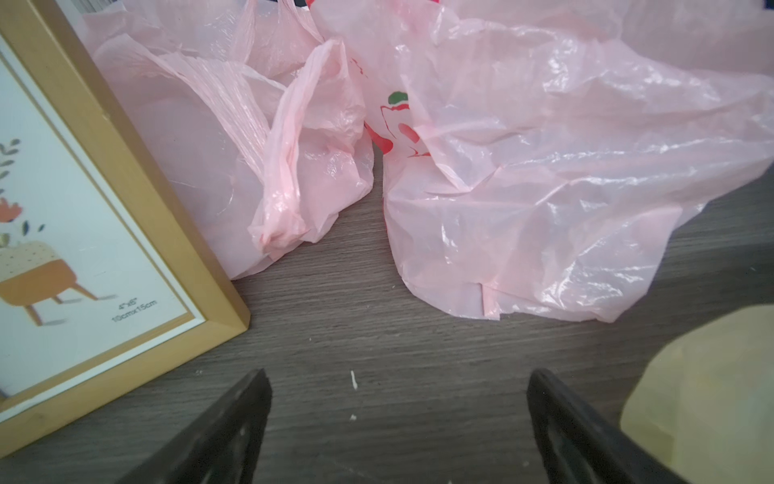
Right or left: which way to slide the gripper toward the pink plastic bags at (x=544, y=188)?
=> right
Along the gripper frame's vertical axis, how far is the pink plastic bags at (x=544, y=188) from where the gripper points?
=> 4.6 centimeters up
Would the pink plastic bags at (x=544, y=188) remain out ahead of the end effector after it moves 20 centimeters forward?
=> No
